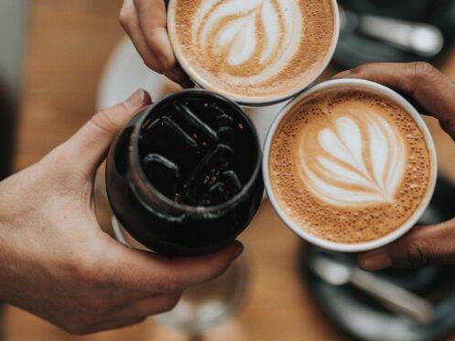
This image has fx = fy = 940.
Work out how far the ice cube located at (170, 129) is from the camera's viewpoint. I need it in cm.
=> about 53.6cm
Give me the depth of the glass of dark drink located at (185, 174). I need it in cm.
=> about 53.4cm
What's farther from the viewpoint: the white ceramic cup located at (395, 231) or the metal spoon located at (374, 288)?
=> the metal spoon
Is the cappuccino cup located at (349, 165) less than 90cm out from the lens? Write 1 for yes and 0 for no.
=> 1
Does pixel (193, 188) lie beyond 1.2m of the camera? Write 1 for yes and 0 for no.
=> 0
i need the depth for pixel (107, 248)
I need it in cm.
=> about 54.7cm
